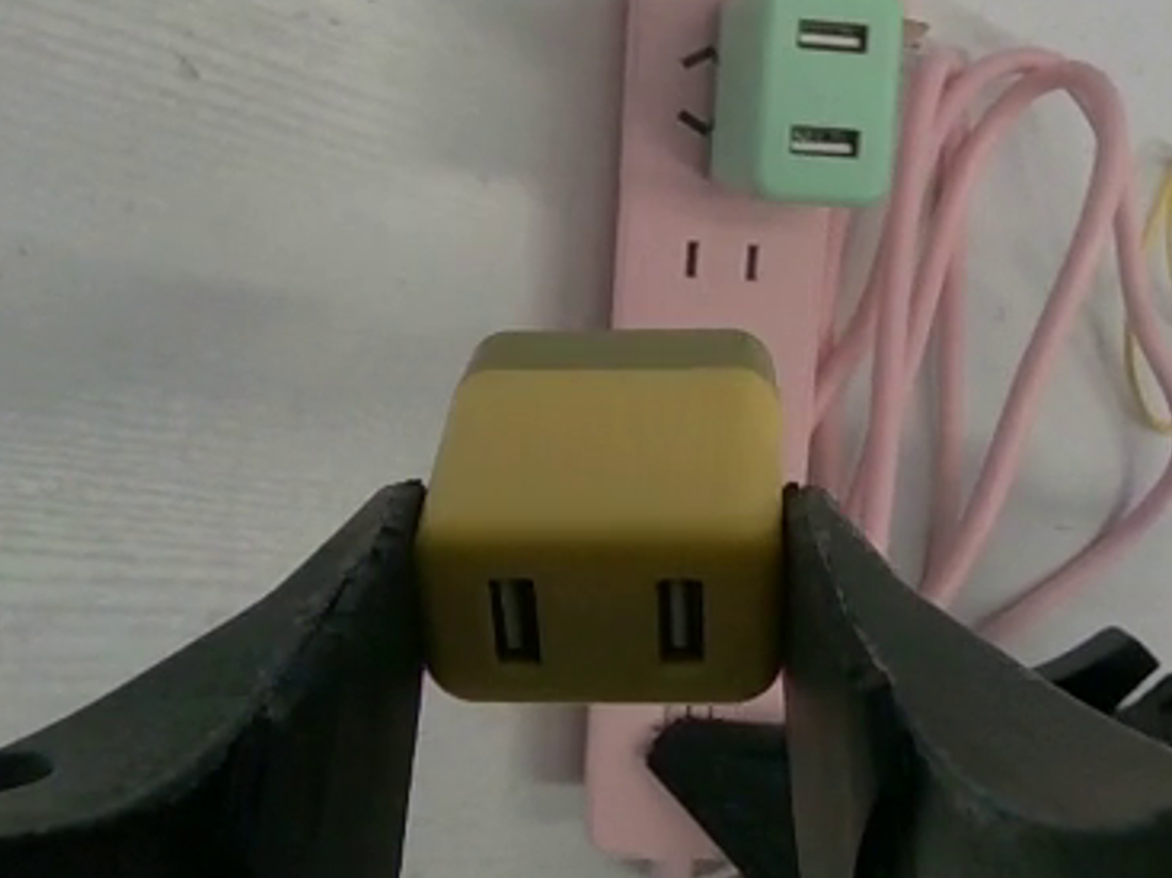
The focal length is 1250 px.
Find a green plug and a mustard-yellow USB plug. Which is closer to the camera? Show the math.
Green plug: at (812, 36), depth ≈ 23.7 cm
Mustard-yellow USB plug: at (601, 522), depth ≈ 12.6 cm
Comparison: 12.6 < 23.7
Closer to the camera: mustard-yellow USB plug
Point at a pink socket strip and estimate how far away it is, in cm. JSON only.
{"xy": [707, 253], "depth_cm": 27.4}
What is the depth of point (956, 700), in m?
0.083
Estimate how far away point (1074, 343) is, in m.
0.388
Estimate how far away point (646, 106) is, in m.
0.265
